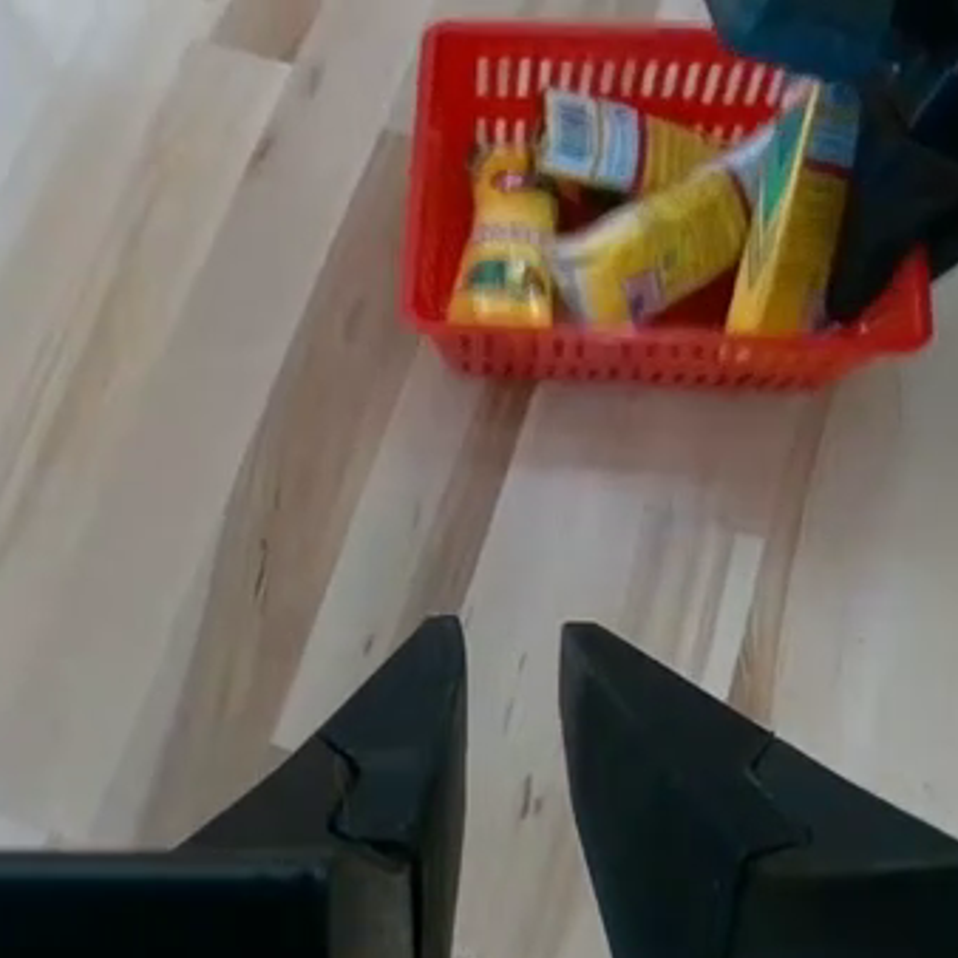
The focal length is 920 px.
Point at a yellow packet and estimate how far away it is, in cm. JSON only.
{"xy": [503, 287], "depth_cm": 28.0}
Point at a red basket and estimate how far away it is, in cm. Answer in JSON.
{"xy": [658, 66], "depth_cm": 28.8}
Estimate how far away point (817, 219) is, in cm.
27.1
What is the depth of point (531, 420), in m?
0.32
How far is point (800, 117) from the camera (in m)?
0.27
